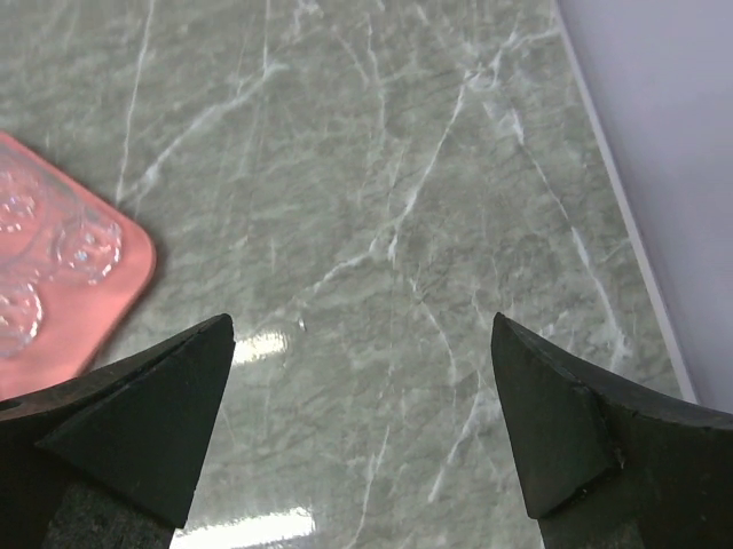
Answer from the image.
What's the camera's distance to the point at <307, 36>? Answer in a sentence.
Relative to the camera, the point at <307, 36> sits at a depth of 15.8 inches.
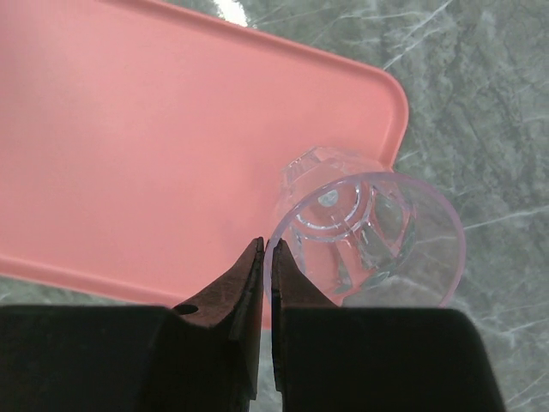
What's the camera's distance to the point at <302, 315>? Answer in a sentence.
Relative to the camera, the point at <302, 315> sits at a depth of 1.3 inches.
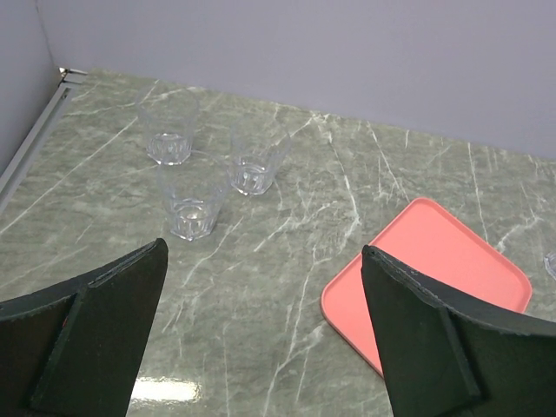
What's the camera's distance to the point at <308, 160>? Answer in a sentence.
Relative to the camera, the point at <308, 160> sits at a depth of 23.0 inches.
